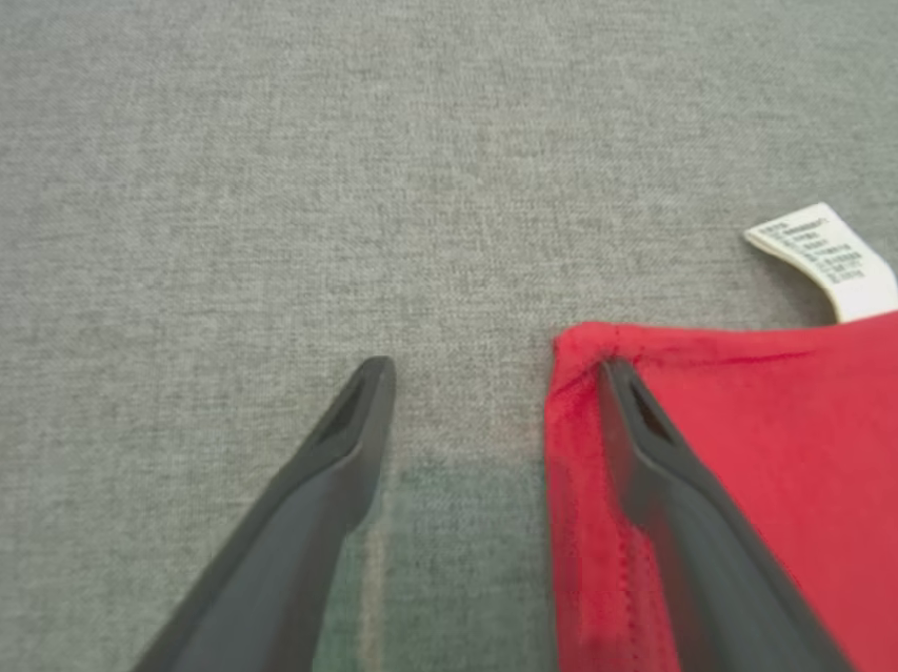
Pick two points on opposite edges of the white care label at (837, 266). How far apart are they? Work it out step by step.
True size: about 3.1 cm
Edge pixels: (781, 217), (887, 310)
Size in pixels = sqrt((887 - 781)^2 + (310 - 217)^2) = 141 px
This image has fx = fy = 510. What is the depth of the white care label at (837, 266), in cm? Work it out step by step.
Distance = focal length * true size / size in pixels = 510 * 3.1 / 141 = 11.2 cm
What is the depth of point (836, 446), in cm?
10.2
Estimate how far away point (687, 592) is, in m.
0.066
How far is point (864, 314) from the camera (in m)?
0.111
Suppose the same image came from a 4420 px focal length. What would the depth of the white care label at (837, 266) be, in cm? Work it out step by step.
Distance = focal length * true size / size in pixels = 4420 * 3.1 / 141 = 97.2 cm
